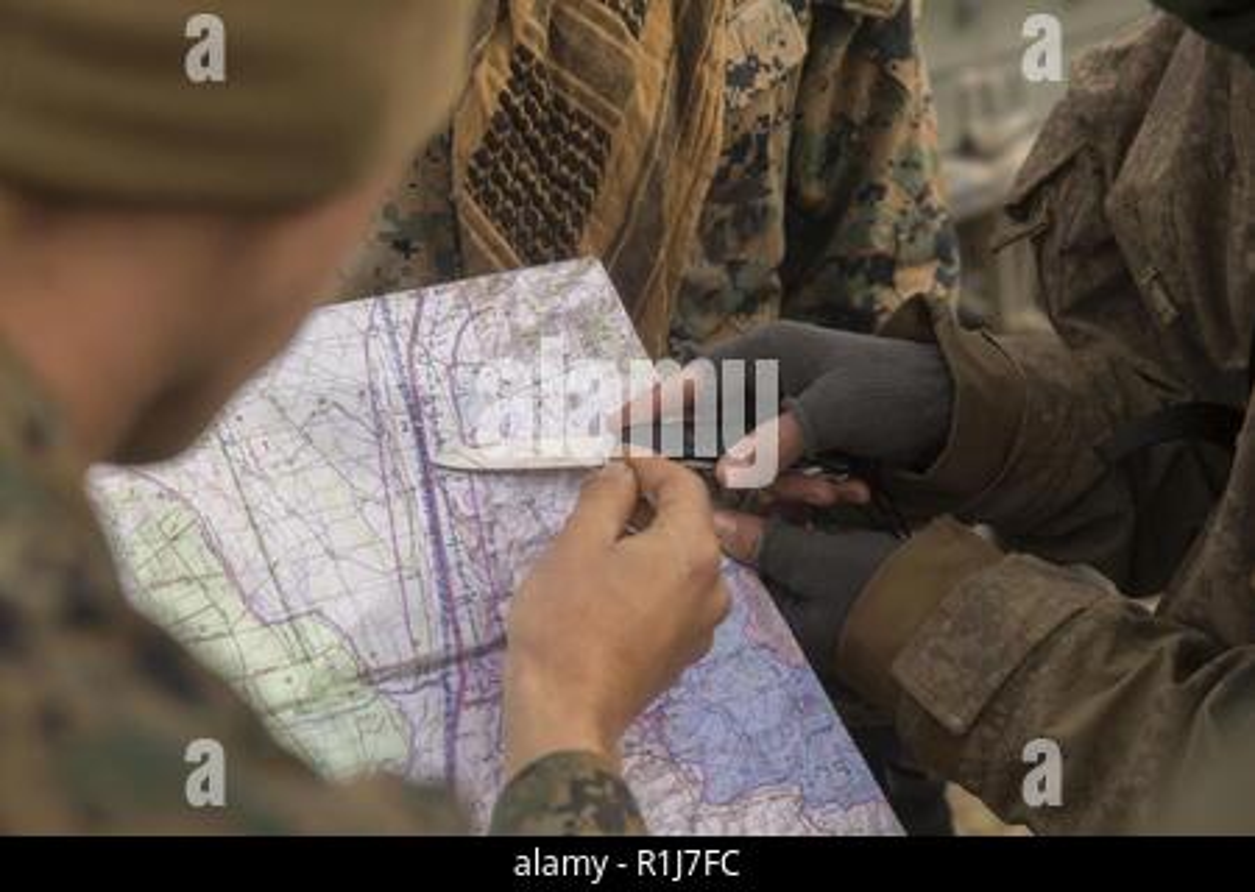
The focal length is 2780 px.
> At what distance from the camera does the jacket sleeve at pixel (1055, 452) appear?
1.4 meters
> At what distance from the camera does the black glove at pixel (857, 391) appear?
1.3 meters
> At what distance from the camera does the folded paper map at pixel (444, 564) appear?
1.2 meters
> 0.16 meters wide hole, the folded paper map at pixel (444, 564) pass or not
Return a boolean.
False
